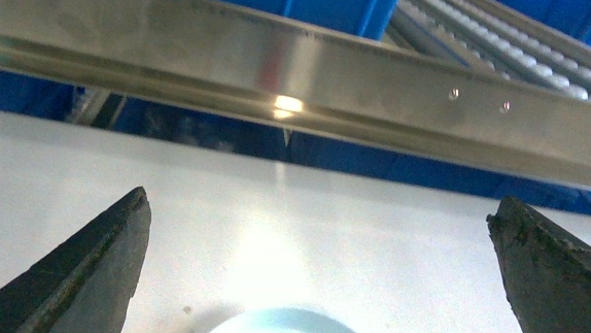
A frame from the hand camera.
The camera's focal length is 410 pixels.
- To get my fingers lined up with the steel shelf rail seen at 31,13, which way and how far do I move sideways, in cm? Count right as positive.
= -20.0
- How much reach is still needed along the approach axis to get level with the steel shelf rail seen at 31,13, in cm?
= 22.0
